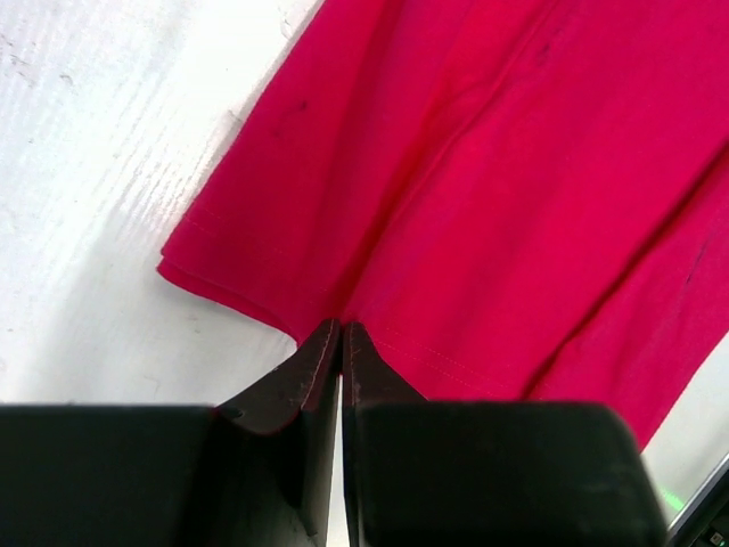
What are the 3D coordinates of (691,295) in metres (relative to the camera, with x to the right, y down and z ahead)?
(0.159, 0.007, 0.211)

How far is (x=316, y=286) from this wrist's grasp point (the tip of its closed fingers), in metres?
0.03

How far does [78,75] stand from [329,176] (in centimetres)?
8.4

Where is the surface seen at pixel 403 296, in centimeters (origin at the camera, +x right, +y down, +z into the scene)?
(1.8, 0.7, 18.0)

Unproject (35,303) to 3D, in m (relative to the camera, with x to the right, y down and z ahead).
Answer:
(-0.114, 0.008, 0.155)

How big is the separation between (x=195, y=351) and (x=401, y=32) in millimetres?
137

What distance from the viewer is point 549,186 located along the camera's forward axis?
181mm

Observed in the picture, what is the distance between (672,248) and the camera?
7.88 inches

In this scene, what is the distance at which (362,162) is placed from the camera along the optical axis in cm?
15.5

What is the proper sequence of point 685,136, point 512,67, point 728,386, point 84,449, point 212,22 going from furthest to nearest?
1. point 728,386
2. point 685,136
3. point 512,67
4. point 212,22
5. point 84,449

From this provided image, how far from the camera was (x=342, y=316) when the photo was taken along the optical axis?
17.2 cm

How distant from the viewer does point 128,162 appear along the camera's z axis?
0.15 metres

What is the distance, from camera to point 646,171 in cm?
18.8

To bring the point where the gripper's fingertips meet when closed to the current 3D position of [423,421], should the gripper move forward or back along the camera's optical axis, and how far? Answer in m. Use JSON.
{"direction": "back", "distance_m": 0.110}

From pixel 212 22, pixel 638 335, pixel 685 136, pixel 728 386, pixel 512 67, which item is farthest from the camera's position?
pixel 728 386

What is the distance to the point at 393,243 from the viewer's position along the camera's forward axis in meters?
0.17

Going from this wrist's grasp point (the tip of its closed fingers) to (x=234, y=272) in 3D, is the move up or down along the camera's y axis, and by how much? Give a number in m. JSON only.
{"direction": "up", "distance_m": 0.020}

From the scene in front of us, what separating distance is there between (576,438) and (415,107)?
141mm

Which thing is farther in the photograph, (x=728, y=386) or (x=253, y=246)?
(x=728, y=386)

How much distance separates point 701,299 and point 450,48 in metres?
0.17

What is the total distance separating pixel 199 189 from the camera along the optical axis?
0.508 ft

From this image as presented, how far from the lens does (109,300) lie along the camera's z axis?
0.525ft

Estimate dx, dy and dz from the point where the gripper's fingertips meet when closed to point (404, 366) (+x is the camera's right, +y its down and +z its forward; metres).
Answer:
(0.025, 0.020, 0.042)

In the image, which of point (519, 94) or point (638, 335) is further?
point (638, 335)

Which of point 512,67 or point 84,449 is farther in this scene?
point 512,67

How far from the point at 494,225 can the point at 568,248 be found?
0.04 meters
